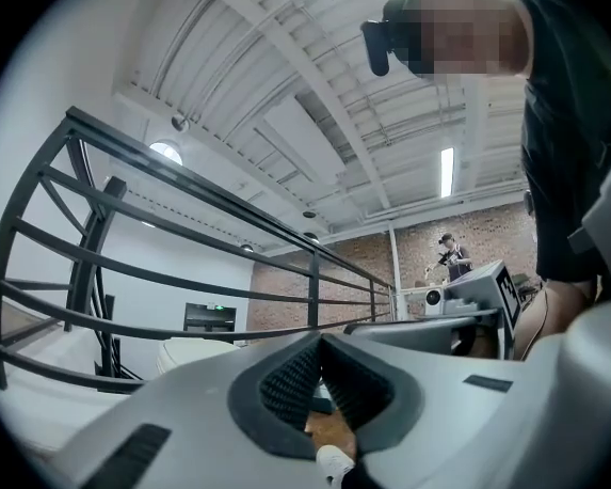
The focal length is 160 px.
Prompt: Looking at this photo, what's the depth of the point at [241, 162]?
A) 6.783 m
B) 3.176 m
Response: B)

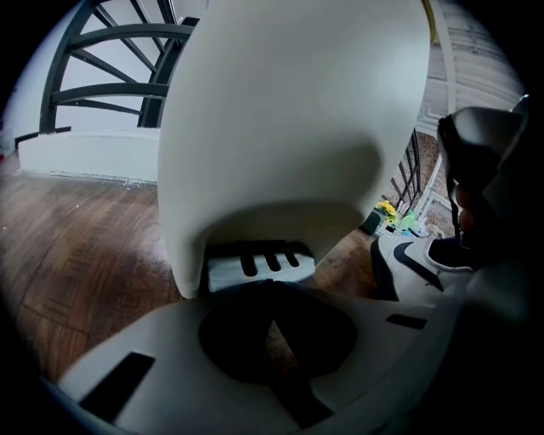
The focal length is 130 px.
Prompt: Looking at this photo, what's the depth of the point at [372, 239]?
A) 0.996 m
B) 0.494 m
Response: B)

